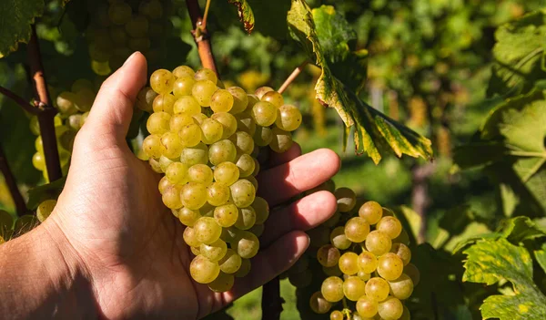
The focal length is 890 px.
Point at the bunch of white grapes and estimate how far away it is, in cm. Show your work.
Pixel: (213, 164)
Opposite edges: (202, 69), (229, 288)
Span in pixels = sqrt((229 - 202)^2 + (288 - 69)^2) = 221 px
Physical span ≈ 14.0 cm
Distance = focal length * physical span / span in pixels = 890 * 14.0 / 221 = 56.4 cm
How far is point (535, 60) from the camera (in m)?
0.741
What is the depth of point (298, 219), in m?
0.608
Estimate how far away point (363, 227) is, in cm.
58.8
